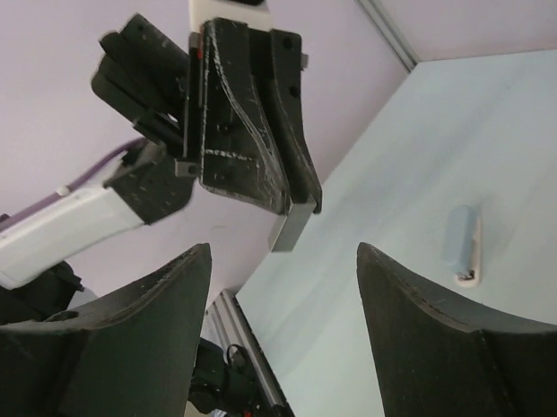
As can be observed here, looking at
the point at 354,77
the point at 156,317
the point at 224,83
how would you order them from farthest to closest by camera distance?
the point at 354,77 → the point at 224,83 → the point at 156,317

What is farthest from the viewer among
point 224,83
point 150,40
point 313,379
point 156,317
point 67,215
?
point 313,379

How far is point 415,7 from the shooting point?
0.70 meters

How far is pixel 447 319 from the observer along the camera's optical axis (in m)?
0.07

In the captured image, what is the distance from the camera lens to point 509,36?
591mm

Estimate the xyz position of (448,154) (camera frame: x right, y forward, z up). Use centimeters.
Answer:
(29.2, 59.2, 9.2)

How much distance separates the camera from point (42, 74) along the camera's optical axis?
623mm

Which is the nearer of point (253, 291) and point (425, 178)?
point (425, 178)

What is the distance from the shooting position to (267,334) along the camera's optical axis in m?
0.66

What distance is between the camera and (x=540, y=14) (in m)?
0.52

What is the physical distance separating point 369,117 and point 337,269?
424mm

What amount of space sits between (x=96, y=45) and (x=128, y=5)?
0.303 feet

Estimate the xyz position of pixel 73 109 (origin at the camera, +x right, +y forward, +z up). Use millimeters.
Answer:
(-380, 652, 183)

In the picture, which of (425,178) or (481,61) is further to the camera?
(481,61)

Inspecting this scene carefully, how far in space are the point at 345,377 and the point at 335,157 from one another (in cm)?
52.5

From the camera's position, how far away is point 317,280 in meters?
0.65

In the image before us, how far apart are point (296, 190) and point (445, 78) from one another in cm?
69.4

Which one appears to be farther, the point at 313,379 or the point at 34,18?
the point at 34,18

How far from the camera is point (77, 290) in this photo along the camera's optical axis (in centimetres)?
44.5

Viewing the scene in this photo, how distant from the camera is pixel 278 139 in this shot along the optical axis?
0.20 meters

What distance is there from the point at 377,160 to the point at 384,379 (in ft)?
2.20

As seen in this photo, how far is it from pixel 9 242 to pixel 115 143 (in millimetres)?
379

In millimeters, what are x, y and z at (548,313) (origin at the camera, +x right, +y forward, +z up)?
(282, 355, -110)
